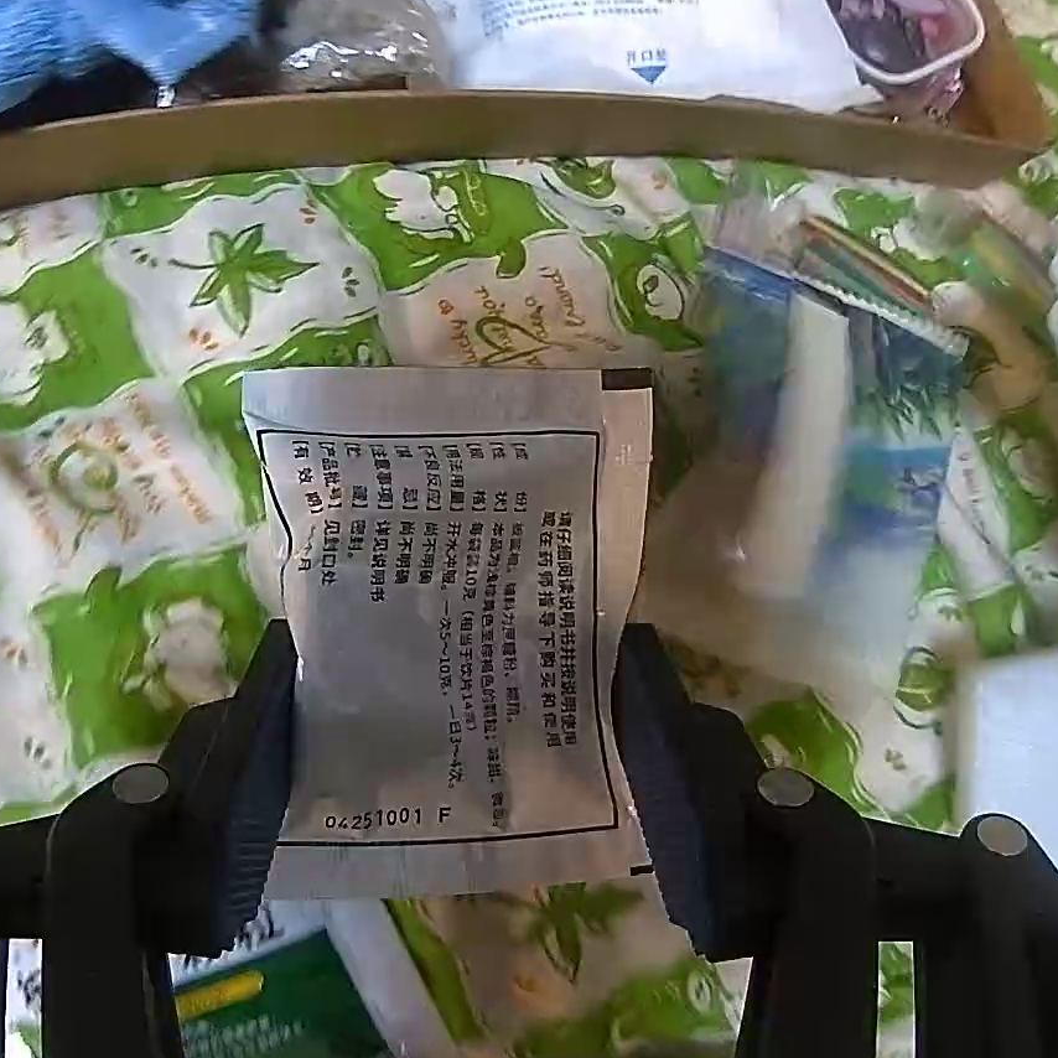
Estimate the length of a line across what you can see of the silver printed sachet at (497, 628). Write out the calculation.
Real span ~ 5.1 cm
Edge pixels: (294, 636), (623, 624)
Apparent span = sqrt((623 - 294)**2 + (636 - 624)**2) = 329 px
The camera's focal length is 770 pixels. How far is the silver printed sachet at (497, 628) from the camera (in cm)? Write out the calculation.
Depth = focal length * real span / apparent span = 770 * 5.1 / 329 = 11.9 cm
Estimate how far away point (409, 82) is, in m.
0.15
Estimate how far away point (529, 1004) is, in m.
0.12
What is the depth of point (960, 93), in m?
0.19
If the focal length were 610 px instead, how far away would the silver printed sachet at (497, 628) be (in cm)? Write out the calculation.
Depth = focal length * real span / apparent span = 610 * 5.1 / 329 = 9.5 cm
